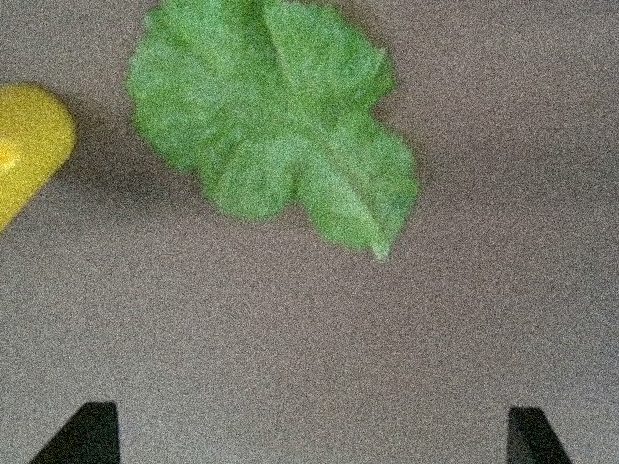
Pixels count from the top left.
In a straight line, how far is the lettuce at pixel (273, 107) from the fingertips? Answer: 6.9 inches
